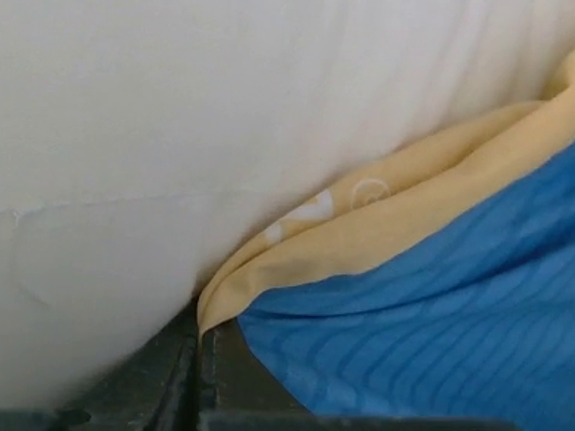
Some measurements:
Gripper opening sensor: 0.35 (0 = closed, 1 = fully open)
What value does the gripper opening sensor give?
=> The gripper opening sensor reads 0.35.
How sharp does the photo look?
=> Soft and slightly blurry
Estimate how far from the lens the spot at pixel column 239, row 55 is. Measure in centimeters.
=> Approx. 11.0 cm
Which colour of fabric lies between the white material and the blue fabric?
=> The yellow fabric lies between the white material and the blue fabric.
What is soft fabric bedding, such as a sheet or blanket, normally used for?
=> It is used to cover a bed or keep someone warm while they sleep.
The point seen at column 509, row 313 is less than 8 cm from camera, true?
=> No
